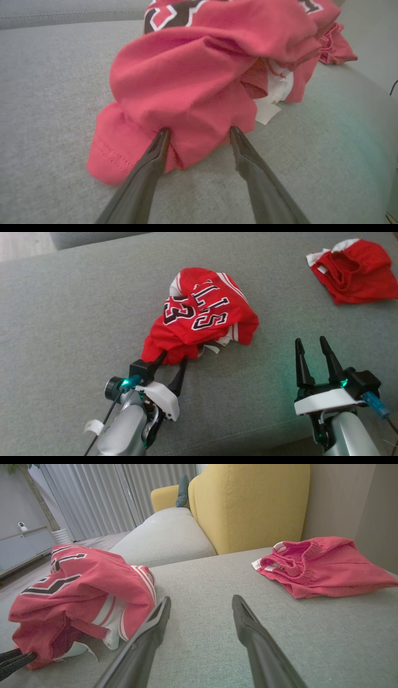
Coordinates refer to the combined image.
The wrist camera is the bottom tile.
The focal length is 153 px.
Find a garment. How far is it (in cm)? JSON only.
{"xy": [81, 588], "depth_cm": 15.6}
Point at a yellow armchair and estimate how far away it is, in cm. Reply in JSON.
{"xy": [249, 504], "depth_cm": 48.9}
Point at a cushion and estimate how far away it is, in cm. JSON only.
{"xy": [182, 492], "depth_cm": 214.9}
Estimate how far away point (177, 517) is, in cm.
138.9
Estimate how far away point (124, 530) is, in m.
3.56
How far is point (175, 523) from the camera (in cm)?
107.5
